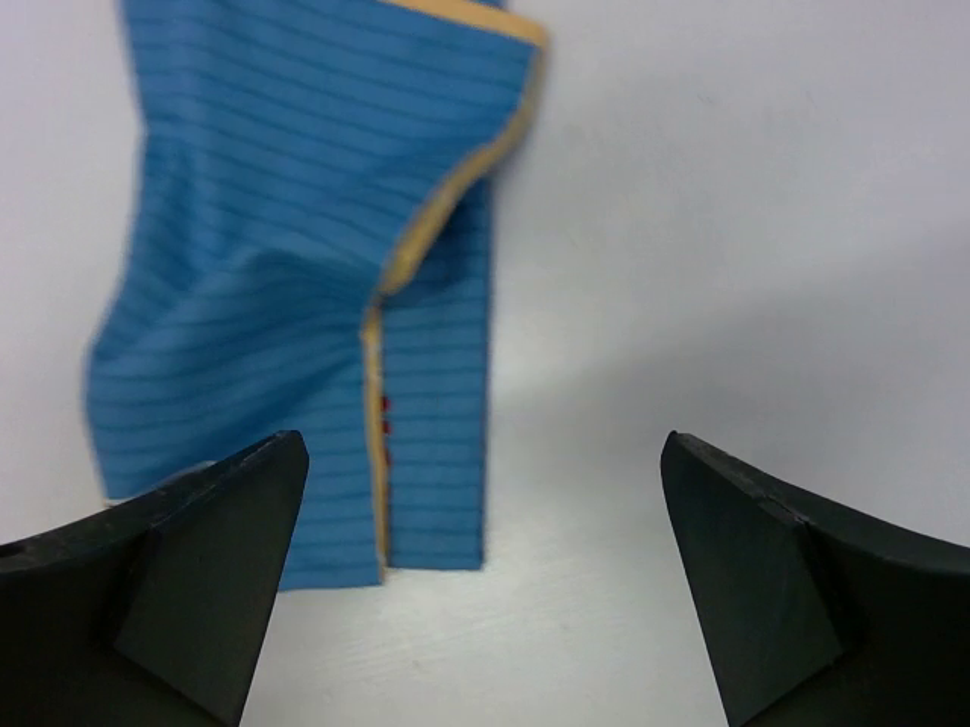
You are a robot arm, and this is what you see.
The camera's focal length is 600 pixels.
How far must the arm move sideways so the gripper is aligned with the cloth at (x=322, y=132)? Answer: left: 8.3 cm
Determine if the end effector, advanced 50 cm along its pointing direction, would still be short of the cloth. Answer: no
